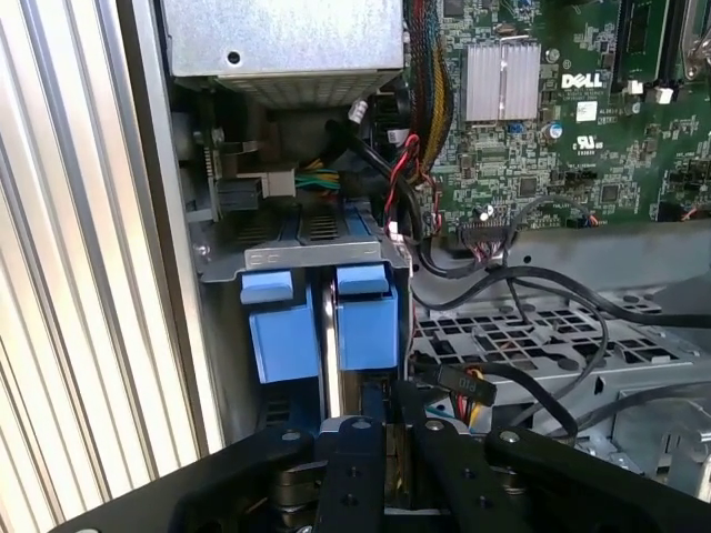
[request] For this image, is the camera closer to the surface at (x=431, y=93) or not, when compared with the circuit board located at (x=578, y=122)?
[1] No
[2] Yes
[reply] [2]
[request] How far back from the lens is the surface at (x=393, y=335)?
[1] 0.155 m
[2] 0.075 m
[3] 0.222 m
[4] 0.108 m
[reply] [1]
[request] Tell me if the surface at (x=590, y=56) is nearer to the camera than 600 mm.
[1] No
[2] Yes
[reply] [2]
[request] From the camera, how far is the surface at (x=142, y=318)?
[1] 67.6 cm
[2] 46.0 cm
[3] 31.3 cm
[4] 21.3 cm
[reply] [3]
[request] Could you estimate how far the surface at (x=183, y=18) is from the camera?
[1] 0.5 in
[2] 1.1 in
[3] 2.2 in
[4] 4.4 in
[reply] [4]
